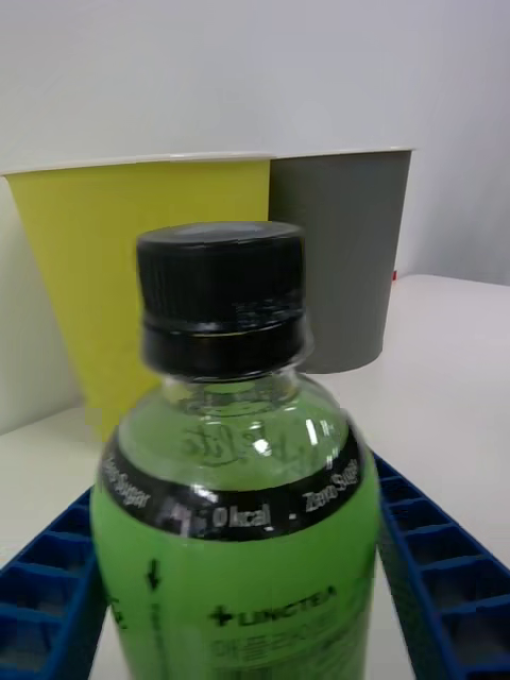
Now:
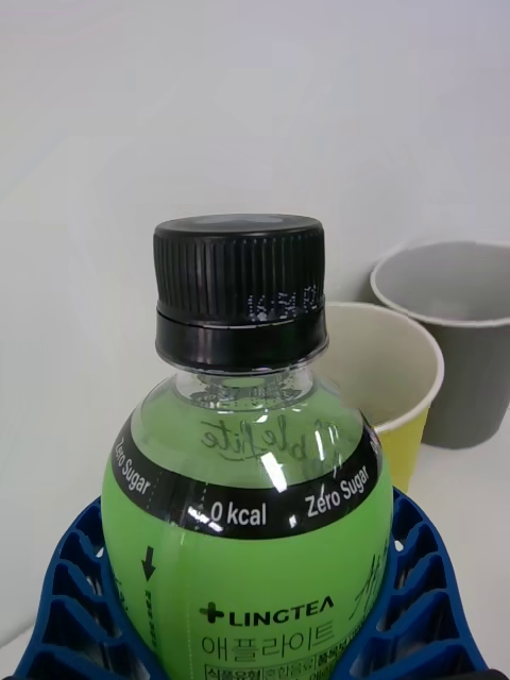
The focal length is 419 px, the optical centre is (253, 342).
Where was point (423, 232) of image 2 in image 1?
[292, 151]
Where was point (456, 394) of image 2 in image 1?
[321, 275]
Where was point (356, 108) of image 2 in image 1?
out of view
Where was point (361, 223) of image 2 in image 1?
[217, 103]
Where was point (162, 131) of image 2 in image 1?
out of view
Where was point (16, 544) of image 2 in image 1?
out of view
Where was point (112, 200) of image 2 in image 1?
out of view
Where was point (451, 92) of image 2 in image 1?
[307, 2]
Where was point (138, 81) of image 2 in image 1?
out of view
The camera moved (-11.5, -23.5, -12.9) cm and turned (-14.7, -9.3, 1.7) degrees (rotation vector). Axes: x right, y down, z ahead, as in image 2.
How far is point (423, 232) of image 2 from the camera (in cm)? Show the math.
Same point in image 1: (292, 151)
Lens distortion: small
Without the rotation = (292, 151) rotated by (14.7, 9.3, -1.7) degrees = (367, -12)
Parallax in y = -12 − 232 = -244 px
Pixels from centre = -12 − 342 = -354 px
Depth = (focal length × move down − pixels from centre × move ahead) / parallax = (419 × (-23.5) − (-354) × (-12.9)) / (-244) = (-9846.5 − 4566.6) / (-244) = -14413.1 / (-244) = 59.1 cm
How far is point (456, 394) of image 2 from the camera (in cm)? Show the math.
Same point in image 1: (321, 275)
Lens distortion: small
Without the rotation = (321, 275) rotated by (14.7, 9.3, -1.7) degrees = (398, 148)
Parallax in y = 148 − 394 = -246 px
Pixels from centre = 148 − 342 = -194 px
Depth = (focal length × move down − pixels from centre × move ahead) / parallax = (419 × (-23.5) − (-194) × (-12.9)) / (-246) = (-9846.5 − 2502.6) / (-246) = -12349.1 / (-246) = 50.2 cm
